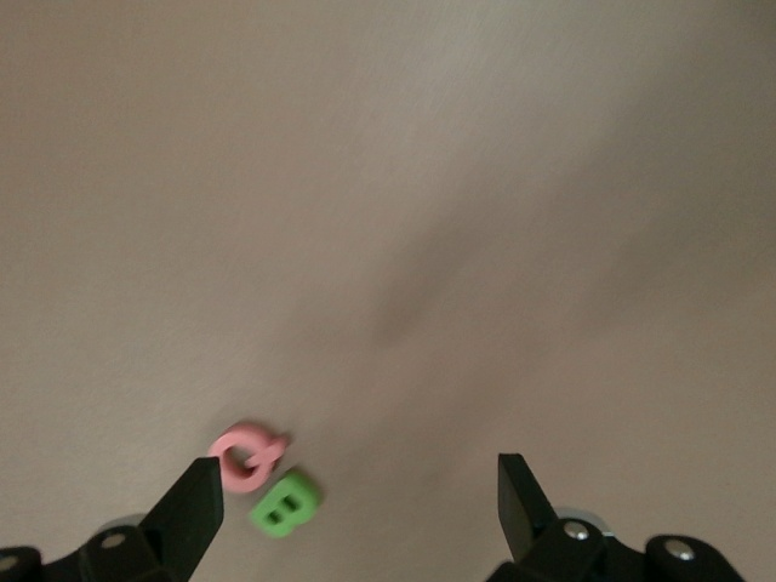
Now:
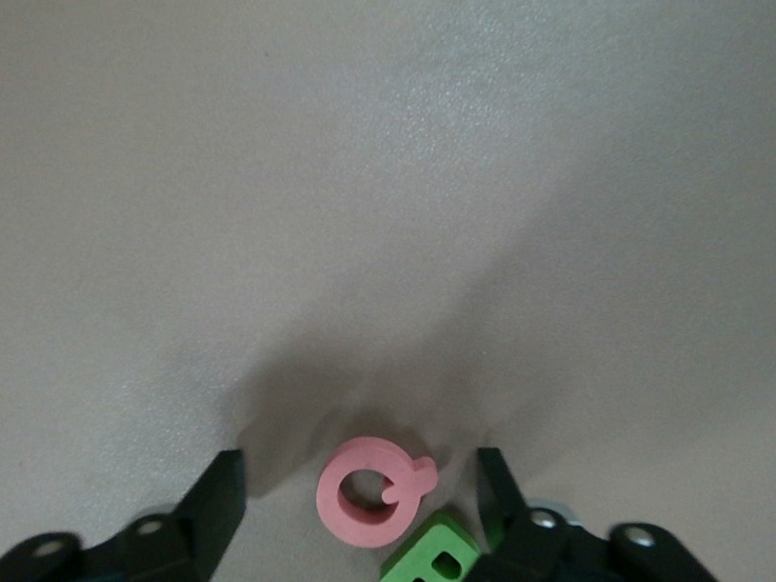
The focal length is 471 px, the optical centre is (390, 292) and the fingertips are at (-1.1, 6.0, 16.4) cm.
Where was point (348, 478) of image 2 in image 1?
[229, 450]
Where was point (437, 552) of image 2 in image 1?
[284, 495]
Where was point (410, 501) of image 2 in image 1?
[266, 464]
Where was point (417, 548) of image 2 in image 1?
[272, 493]
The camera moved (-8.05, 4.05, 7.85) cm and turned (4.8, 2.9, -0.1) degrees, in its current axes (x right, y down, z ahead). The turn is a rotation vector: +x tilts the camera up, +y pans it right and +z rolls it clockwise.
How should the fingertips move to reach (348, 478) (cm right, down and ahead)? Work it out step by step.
Same point in image 1: (229, 450)
Lens distortion: small
Corrected for the turn = (229, 450) rotated by (-4.8, -2.9, 0.1) degrees = (196, 499)
Shift in x = 196 - 348 = -152 px
Pixels from centre = 196 - 390 = -194 px
Depth = (focal length × move right - pixels from centre × move ahead) / shift = (471 × (-8.05) - (-194) × 7.85) / (-152) = (-3791.55 - (-1522.9)) / (-152) = -2268.65 / (-152) = 14.9 cm
Right of the camera = (x - centre x) × depth / focal length = (348 - 390) × 14.9 / 471 = -1.3 cm
Down from the camera = (y - centre y) × depth / focal length = (478 - 292) × 14.9 / 471 = 5.9 cm
Offset = (right, down, depth) - fingertips = (-1.3, 5.9, 14.9) - (-1.1, 6.0, 16.4) = (-0.2, -0.1, -1.5) cm
Between the fingers? yes
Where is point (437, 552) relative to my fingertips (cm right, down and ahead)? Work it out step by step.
Same point in image 1: (284, 495)
Lens distortion: small
Corrected for the turn = (284, 495) rotated by (-4.8, -2.9, 0.1) degrees = (253, 547)
Shift in x = 253 - 437 = -184 px
Pixels from centre = 253 - 390 = -137 px
Depth = (focal length × move right - pixels from centre × move ahead) / shift = (471 × (-8.05) - (-137) × 7.85) / (-184) = (-3791.55 - (-1075.45)) / (-184) = -2716.1 / (-184) = 14.8 cm
Right of the camera = (x - centre x) × depth / focal length = (437 - 390) × 14.8 / 471 = 1.5 cm
Down from the camera = (y - centre y) × depth / focal length = (552 - 292) × 14.8 / 471 = 8.2 cm
Offset = (right, down, depth) - fingertips = (1.5, 8.2, 14.8) - (-1.1, 6.0, 16.4) = (2.6, 2.2, -1.6) cm
Between the fingers? no
